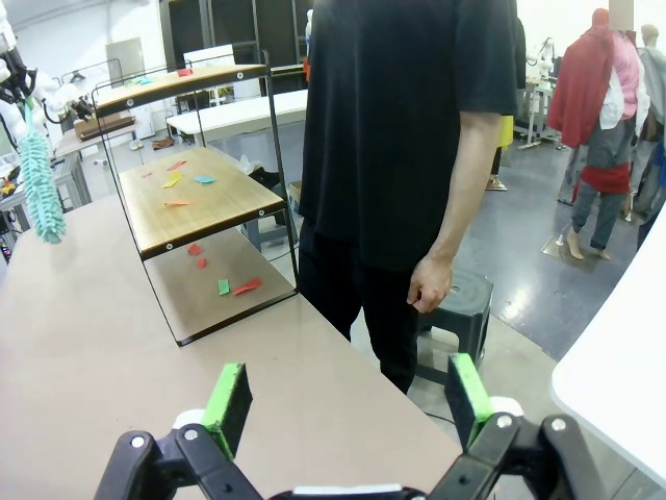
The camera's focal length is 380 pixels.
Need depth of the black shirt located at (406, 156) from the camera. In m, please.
Approx. 0.591 m
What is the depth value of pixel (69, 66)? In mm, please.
Approx. 4191 mm
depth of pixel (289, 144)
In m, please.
Approx. 3.623 m
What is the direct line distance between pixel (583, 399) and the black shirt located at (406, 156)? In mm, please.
Approx. 450 mm
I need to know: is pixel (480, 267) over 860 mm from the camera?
Yep
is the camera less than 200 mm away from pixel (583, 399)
Nope
